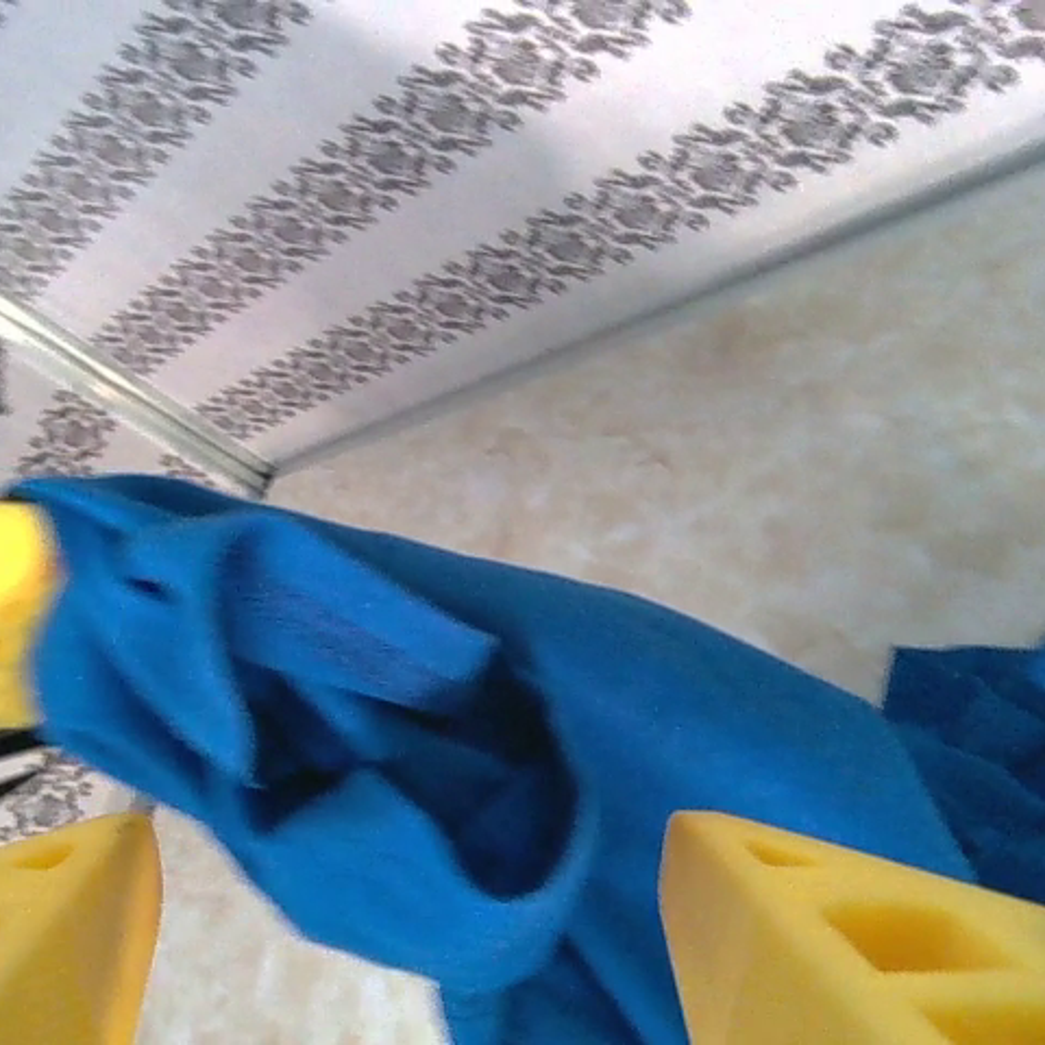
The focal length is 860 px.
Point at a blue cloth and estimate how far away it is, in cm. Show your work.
Location: (440, 750)
Edges: (420, 973), (521, 572)
Apparent span = √((521 - 420)² + (973 - 572)²) = 414 px
Actual span ≈ 8.9 cm
Distance from the camera = focal length × actual span / apparent span = 860 × 8.9 / 414 = 18.5 cm
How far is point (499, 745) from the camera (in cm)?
18.2
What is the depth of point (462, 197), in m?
0.616
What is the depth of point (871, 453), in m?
0.451
